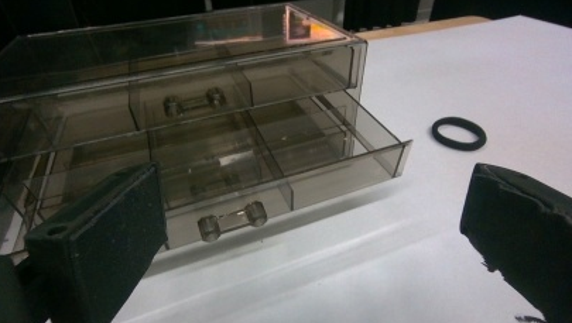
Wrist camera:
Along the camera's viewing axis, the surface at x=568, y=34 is 51.1 cm out.
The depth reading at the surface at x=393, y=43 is 50.1 cm.
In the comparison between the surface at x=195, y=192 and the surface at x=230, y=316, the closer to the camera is the surface at x=230, y=316.
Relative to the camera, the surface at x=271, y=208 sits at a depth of 17.5 cm.
